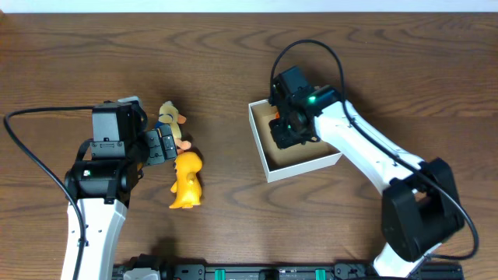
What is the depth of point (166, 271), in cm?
69.8
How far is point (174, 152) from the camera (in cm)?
68.1
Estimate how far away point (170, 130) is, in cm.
67.7
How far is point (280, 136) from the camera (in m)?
0.767
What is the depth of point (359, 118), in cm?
55.1
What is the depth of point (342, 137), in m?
0.541
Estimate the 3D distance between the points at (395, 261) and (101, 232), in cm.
45.7
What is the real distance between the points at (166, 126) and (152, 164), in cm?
7.6
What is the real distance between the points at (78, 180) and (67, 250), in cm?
9.1
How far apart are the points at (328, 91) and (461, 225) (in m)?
0.281
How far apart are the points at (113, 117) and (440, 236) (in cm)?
48.1
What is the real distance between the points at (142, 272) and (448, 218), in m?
0.527
